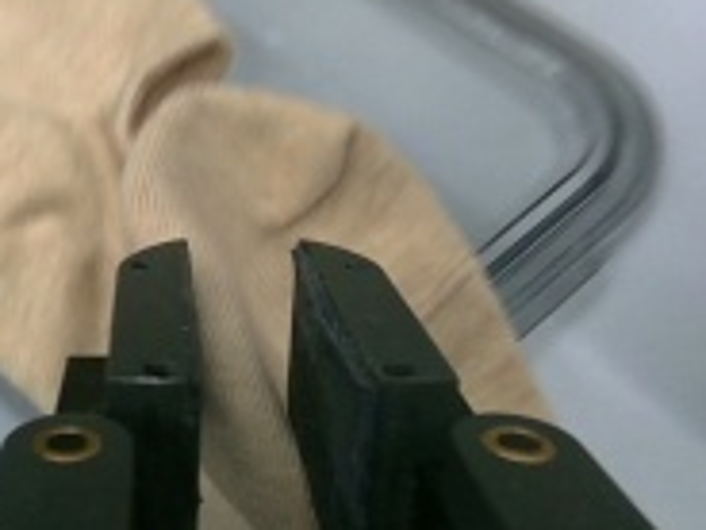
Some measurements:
What is the depth value of the spot at pixel (462, 259)?
A) 3.5 in
B) 5.8 in
C) 9.6 in
D) 16.1 in
B
Judging by depth only, is the beige sock seen at (13, 124) nearer to the viewer than the spot at pixel (258, 28)?
A) No
B) Yes
B
the depth at the spot at pixel (343, 13)?
A) 4.3 in
B) 7.5 in
B
In this picture, how far from the camera is the spot at pixel (489, 159)?
A) 30.4 in
B) 6.7 in
C) 64.7 in
D) 14.3 in
B
Estimate depth: the spot at pixel (600, 159).
A) 6.6 in
B) 11.6 in
A
